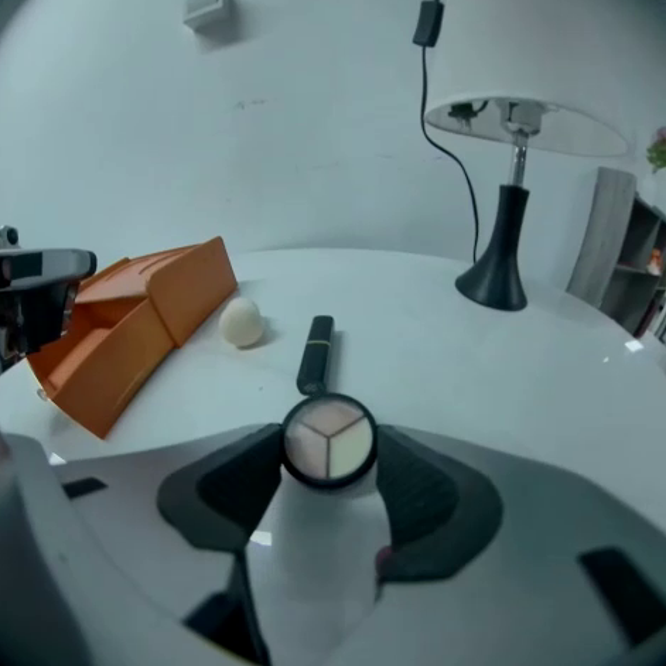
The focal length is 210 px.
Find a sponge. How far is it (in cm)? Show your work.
Pixel: (242, 324)
Endpoints: (229, 300), (251, 346)
Size in pixels = sqrt((251 - 229)^2 + (346 - 300)^2) = 51 px
Physical size ≈ 4.8 cm
Distance from the camera = focal length * physical size / size in pixels = 210 * 4.8 / 51 = 19.8 cm
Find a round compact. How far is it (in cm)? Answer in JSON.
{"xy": [330, 443], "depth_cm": 9.7}
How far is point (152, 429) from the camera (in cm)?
12.7
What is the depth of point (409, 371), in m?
0.163
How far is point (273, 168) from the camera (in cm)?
37.6
